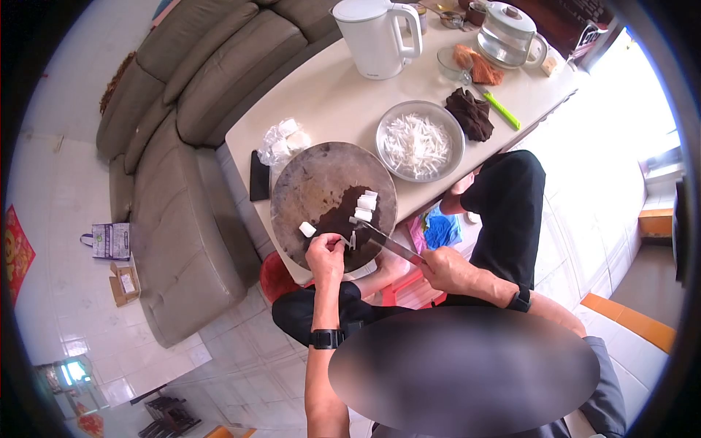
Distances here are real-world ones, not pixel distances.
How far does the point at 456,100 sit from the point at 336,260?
479 mm

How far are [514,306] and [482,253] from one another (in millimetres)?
148

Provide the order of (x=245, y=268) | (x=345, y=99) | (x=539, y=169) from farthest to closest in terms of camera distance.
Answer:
(x=245, y=268) → (x=345, y=99) → (x=539, y=169)

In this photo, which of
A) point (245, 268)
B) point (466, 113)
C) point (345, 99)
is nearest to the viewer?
point (466, 113)

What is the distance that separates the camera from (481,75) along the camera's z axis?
40.8cm

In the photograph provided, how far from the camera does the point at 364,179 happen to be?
491 mm

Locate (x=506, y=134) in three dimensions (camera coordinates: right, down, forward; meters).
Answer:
(0.396, -0.244, 0.424)

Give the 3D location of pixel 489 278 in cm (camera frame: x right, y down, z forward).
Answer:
(22.5, 7.6, 30.5)

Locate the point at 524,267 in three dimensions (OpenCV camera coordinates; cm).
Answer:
(32.5, 6.7, 31.9)

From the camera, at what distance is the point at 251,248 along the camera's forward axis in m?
1.127

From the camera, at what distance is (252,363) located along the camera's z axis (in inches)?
49.10

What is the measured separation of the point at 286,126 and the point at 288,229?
0.265 metres

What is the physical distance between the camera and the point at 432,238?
2.979 ft

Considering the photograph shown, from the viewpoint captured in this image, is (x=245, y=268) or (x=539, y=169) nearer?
(x=539, y=169)

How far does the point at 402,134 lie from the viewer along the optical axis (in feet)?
1.606

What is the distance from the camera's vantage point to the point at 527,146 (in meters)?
0.775

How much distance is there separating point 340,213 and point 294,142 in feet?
0.738

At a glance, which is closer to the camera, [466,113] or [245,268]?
[466,113]

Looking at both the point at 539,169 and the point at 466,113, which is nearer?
the point at 539,169

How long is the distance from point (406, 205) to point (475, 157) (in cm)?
20.9

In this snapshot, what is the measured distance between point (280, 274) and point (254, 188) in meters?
0.435

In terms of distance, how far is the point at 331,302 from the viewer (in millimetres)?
384

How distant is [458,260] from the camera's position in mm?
344
